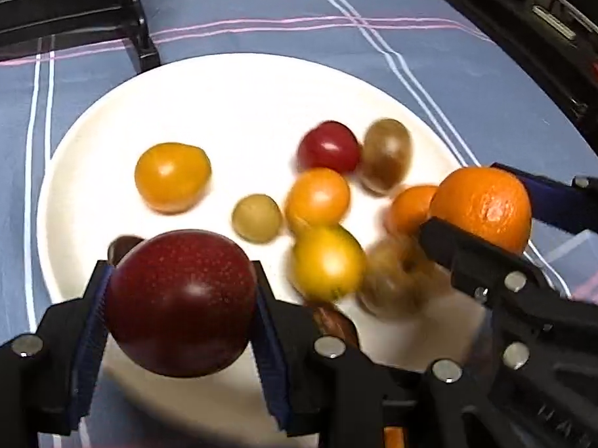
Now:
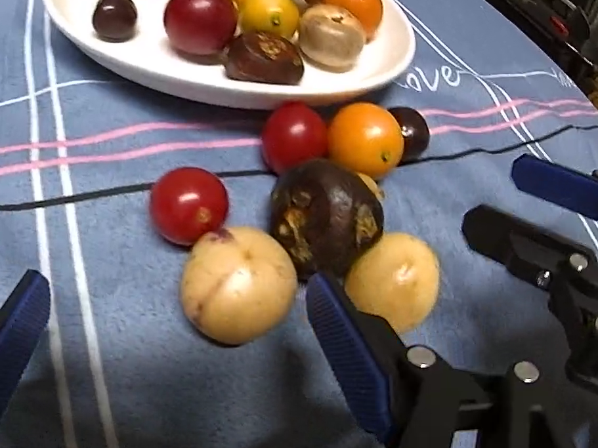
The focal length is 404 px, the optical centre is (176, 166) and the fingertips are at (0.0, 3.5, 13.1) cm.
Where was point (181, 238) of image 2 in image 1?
out of view
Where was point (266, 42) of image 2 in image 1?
[322, 338]
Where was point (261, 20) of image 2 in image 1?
[320, 285]
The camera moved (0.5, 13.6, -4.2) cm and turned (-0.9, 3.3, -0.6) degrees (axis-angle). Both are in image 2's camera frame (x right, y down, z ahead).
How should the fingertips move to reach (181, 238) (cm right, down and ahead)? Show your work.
Match in image 1: out of view, so can't triangulate
Depth ≈ 14.3 cm
Right of the camera = (x − centre x) × depth ÷ focal length = (181 − 176) × 14.3 ÷ 404 = 0.2 cm
Down from the camera = (y − centre y) × depth ÷ focal length = (238 − 166) × 14.3 ÷ 404 = 2.5 cm
From the fingertips = (right, down, depth) − fingertips = (0.2, 2.5, 14.3) − (0.0, 3.5, 13.1) = (0.2, -1.0, 1.2) cm
Would the fingertips close on that exact spot? maybe
